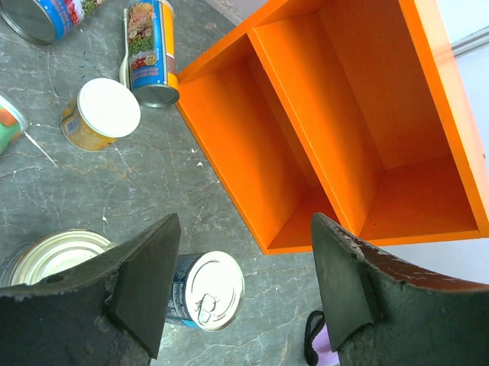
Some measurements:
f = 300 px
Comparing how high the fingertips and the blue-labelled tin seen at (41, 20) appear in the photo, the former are lower.
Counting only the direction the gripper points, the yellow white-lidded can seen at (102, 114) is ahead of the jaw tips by 18.0 cm.
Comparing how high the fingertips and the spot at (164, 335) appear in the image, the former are higher.
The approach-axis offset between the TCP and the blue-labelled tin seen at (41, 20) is 25.5 cm.
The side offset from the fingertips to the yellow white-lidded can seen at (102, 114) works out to 15.4 cm left.
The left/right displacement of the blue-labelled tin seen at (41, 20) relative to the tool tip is 21.7 cm left.
